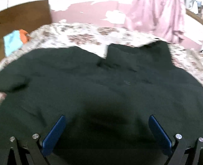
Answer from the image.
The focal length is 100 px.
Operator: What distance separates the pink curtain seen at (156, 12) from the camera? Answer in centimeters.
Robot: 66.7 centimeters
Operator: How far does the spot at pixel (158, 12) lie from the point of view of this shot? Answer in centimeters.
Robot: 66.6 centimeters
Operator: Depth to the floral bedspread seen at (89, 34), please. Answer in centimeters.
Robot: 50.9 centimeters
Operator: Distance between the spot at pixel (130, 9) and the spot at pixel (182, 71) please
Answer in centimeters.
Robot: 93.1 centimeters
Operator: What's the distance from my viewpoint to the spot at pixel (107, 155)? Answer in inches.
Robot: 3.7 inches
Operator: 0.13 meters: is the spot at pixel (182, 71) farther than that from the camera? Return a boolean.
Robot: true
